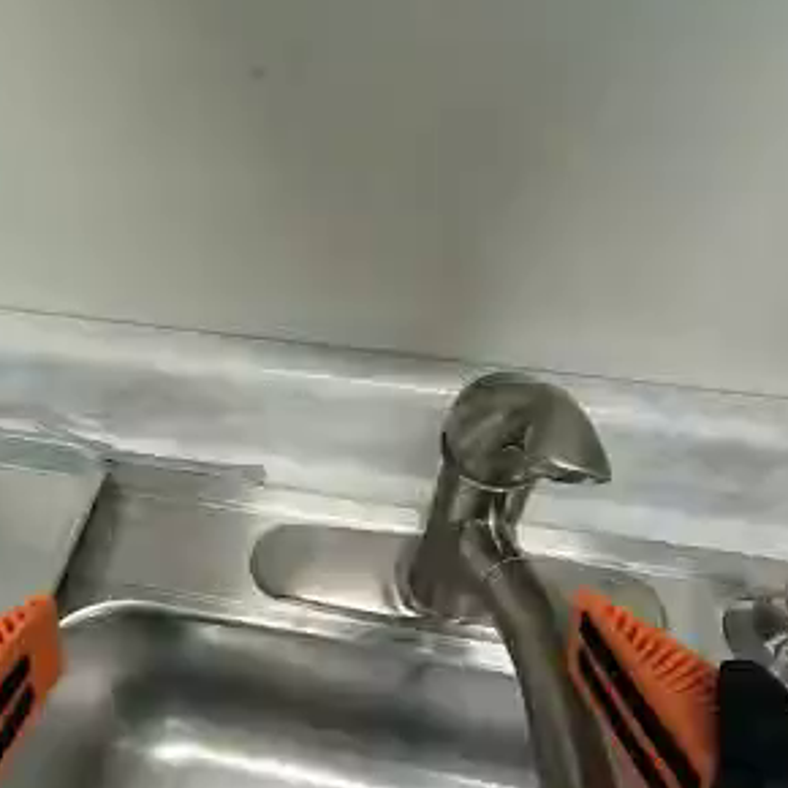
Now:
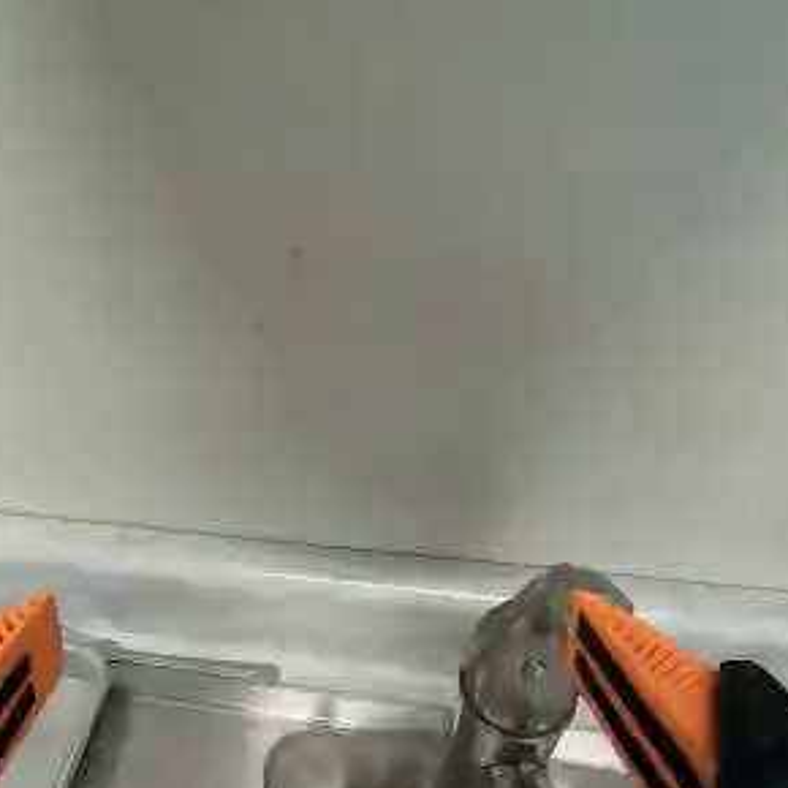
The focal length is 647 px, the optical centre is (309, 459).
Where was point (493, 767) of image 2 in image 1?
[465, 522]
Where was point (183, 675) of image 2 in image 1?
[174, 473]
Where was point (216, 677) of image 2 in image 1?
[205, 476]
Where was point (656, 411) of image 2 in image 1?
[653, 183]
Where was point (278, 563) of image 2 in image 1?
[269, 360]
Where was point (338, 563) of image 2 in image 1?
[328, 361]
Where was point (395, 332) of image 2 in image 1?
[398, 83]
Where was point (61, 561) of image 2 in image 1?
[54, 356]
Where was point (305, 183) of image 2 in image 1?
out of view
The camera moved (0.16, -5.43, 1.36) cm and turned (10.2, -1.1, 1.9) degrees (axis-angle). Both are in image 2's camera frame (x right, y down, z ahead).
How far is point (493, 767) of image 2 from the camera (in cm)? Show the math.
Same point in image 1: (465, 522)
Lens distortion: small
Corrected for the turn = (465, 522) rotated by (-10.2, 1.1, -1.9) degrees = (488, 636)
Disparity in y = 636 - 767 = -131 px
Pixels from centre = 636 - 459 = 177 px
Depth = (focal length · move down - pixels from centre · move ahead) / disparity = (647 · (-5.43) - 177 · 1.36) / (-131) = (-3513.21 - 240.72) / (-131) = -3753.93 / (-131) = 28.7 cm
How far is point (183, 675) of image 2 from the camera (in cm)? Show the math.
Same point in image 1: (174, 473)
Lens distortion: small
Corrected for the turn = (174, 473) rotated by (-10.2, 1.1, -1.9) degrees = (187, 594)
Disparity in y = 594 - 675 = -81 px
Pixels from centre = 594 - 459 = 135 px
Depth = (focal length · move down - pixels from centre · move ahead) / disparity = (647 · (-5.43) - 135 · 1.36) / (-81) = (-3513.21 - 183.6) / (-81) = -3696.81 / (-81) = 45.6 cm
